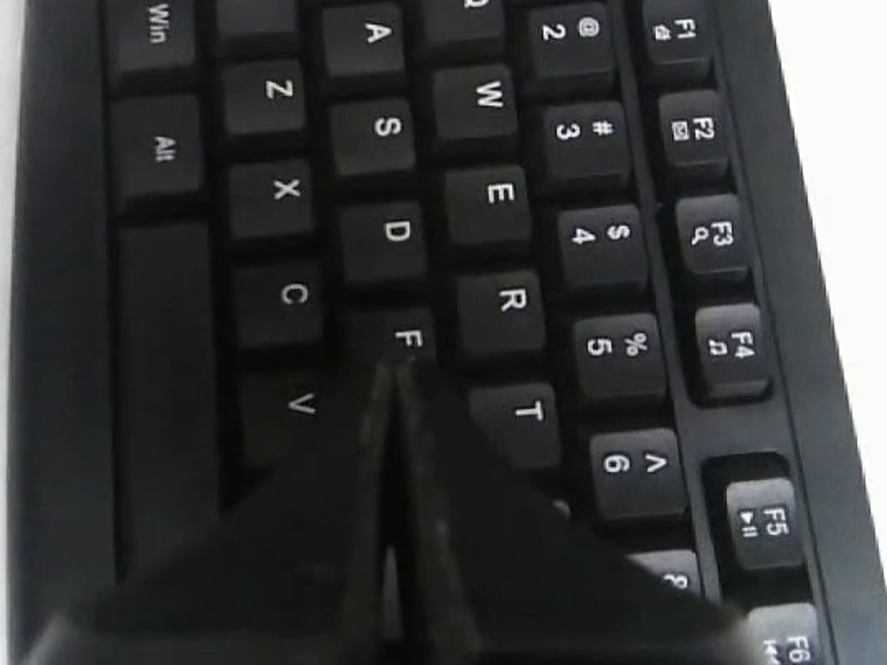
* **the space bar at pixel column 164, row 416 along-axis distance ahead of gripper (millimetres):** 18
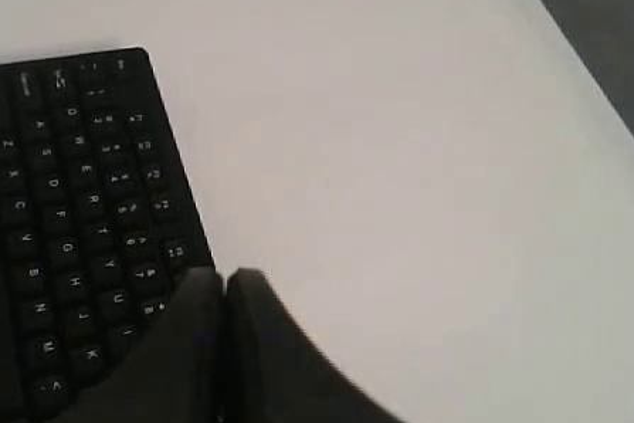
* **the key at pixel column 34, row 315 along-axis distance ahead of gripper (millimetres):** 195
